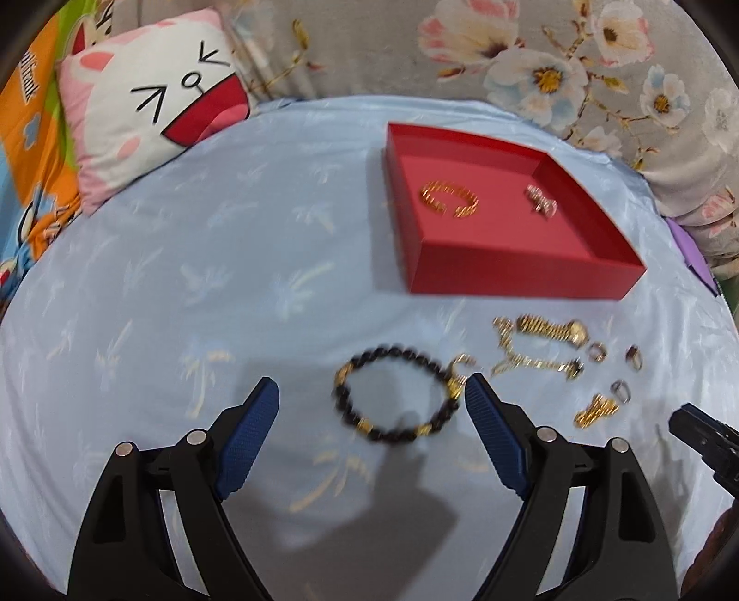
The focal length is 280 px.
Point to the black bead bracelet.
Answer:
(397, 393)

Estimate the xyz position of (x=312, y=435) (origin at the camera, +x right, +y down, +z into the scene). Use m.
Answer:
(-0.030, 0.070, 0.135)

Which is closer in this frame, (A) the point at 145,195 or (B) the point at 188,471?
(B) the point at 188,471

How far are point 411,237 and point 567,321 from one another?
5.75 inches

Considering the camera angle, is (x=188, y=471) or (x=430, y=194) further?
(x=430, y=194)

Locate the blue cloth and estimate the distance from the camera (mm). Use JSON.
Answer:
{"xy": [231, 278], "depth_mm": 194}

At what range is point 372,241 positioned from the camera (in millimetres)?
229

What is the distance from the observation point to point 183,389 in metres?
0.139

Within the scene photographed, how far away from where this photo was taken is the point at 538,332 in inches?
7.08

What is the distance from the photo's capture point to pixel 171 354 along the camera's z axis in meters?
0.151

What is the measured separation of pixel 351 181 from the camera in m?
0.292

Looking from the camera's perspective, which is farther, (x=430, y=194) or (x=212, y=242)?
(x=430, y=194)

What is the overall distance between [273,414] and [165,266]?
183 mm

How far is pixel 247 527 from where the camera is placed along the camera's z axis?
0.098 meters

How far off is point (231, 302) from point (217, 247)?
0.216 ft

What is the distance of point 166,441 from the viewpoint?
4.63 inches

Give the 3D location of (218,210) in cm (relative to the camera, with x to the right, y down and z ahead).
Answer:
(-15.3, -9.0, 24.8)

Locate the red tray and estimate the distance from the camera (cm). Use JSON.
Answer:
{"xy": [508, 268], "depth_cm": 17.5}

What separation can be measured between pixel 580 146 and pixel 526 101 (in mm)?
181

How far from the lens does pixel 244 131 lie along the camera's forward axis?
0.369m
